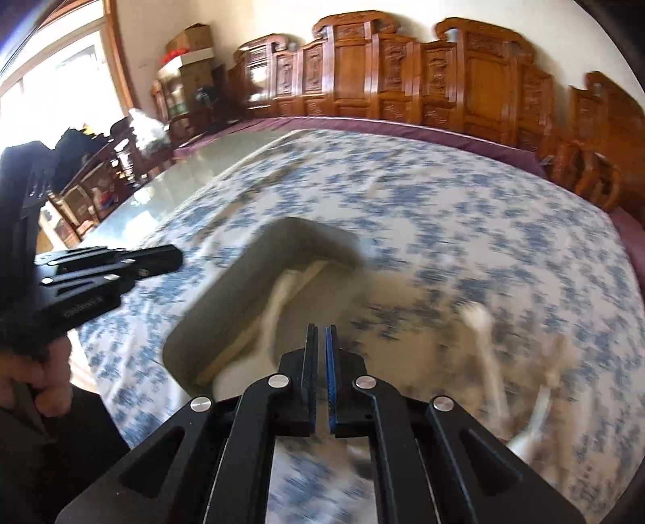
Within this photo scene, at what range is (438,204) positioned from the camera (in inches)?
13.89

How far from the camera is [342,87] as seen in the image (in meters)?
1.093

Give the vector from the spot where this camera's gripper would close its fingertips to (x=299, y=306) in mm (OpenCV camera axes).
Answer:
(-24, -1, 130)

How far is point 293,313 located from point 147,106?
224.4cm

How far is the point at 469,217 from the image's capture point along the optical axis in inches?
12.78

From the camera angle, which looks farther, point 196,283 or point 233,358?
point 196,283

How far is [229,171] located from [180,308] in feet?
1.306

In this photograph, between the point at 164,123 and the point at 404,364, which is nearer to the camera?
the point at 404,364

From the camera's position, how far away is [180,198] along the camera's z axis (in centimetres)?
50.1

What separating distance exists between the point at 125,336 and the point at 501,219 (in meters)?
0.590

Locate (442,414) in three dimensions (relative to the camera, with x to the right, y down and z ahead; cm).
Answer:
(3.7, 4.4, 6.0)

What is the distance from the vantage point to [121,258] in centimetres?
13.1

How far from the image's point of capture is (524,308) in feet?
0.696

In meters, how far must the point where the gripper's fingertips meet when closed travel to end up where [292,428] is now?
0.066

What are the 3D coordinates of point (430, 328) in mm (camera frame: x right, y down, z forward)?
(107, 55, 222)

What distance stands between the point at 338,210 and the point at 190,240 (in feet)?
0.814

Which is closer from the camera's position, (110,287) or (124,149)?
(110,287)

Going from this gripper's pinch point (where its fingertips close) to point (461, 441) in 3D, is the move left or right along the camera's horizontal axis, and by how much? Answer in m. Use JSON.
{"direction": "right", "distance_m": 0.040}

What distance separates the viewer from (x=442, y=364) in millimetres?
196

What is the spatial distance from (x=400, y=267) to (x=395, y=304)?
53 mm

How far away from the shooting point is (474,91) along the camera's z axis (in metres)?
0.751

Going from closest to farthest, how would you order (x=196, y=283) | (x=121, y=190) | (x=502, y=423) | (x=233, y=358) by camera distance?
(x=502, y=423) < (x=233, y=358) < (x=196, y=283) < (x=121, y=190)

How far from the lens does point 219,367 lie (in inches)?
8.61

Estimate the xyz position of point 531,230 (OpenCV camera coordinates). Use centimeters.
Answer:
(34.2, -6.7, 29.0)

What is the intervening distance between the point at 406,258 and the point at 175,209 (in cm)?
47.7

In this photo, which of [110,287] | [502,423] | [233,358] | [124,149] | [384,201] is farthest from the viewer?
[124,149]

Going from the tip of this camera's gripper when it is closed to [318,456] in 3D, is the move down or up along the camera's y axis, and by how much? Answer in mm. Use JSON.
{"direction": "down", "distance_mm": 111}
